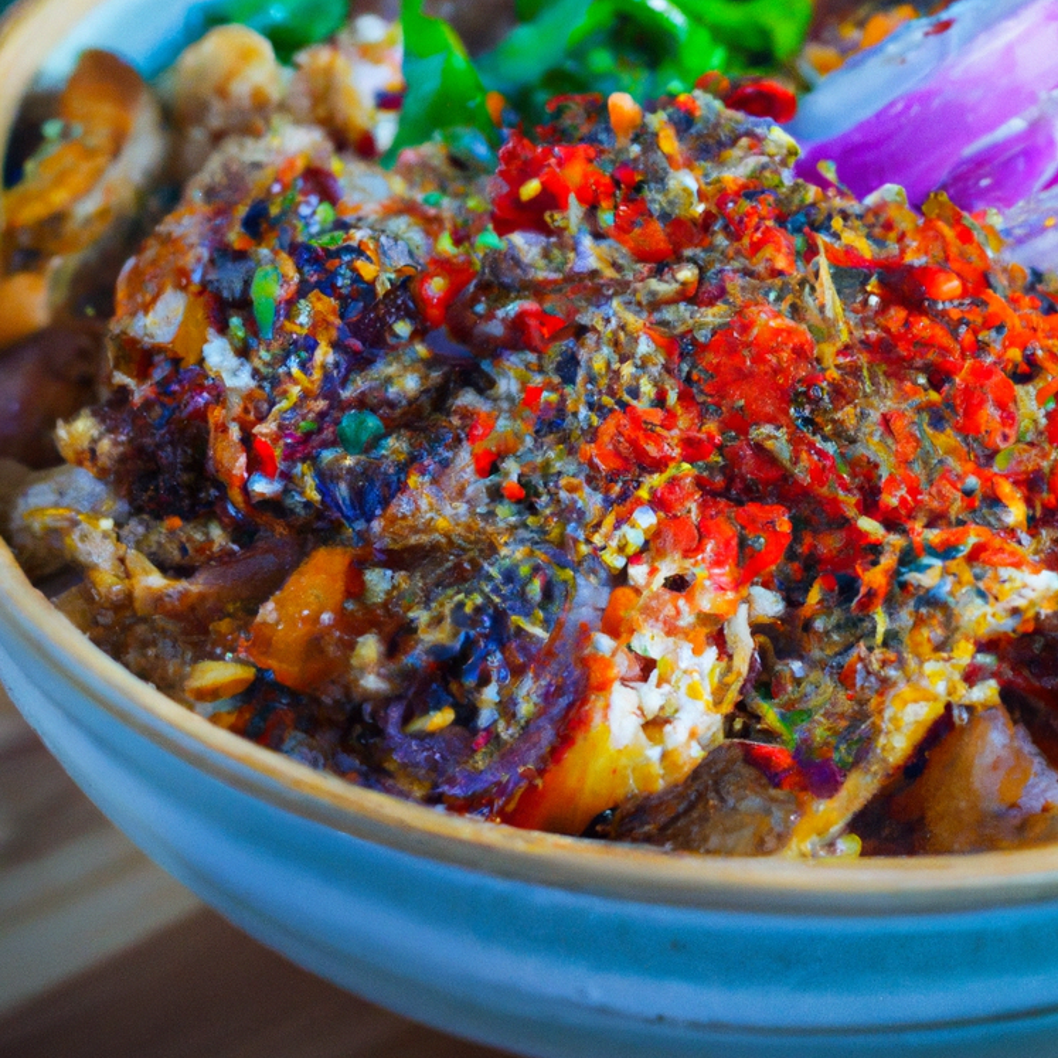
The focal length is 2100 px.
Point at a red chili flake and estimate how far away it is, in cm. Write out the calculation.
Location: (758, 366)
Edges: (714, 402), (802, 326)
Apparent span = sqrt((802 - 714)^2 + (402 - 326)^2) = 116 px
Real span: about 1.1 cm
Distance = focal length * real span / apparent span = 2100 * 1.1 / 116 = 19.9 cm
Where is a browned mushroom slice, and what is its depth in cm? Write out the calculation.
Location: (717, 808)
Edges: (598, 830), (798, 793)
Apparent span = sqrt((798 - 598)^2 + (830 - 793)^2) = 203 px
Real span: about 1.8 cm
Distance = focal length * real span / apparent span = 2100 * 1.8 / 203 = 18.6 cm
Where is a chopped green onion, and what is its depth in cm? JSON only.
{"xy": [434, 75], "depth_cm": 23.2}
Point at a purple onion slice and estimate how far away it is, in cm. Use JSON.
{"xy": [939, 89], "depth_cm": 21.7}
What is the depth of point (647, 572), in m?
0.181
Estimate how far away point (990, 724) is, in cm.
18.3
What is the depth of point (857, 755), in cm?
18.1
